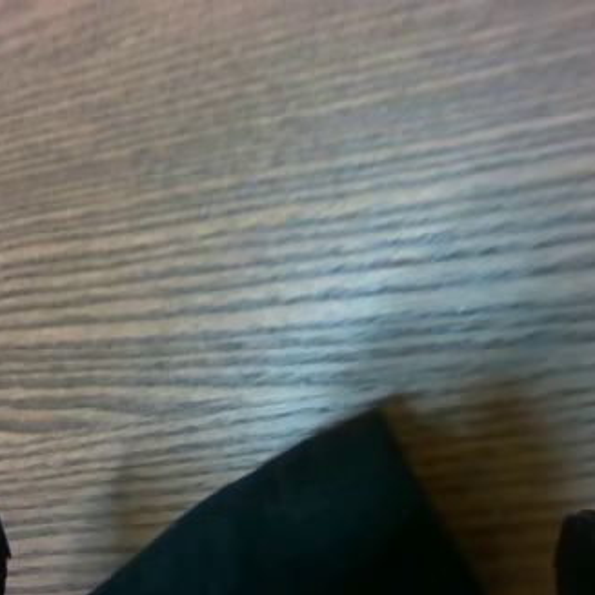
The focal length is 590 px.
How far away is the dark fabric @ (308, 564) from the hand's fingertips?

0.027 meters

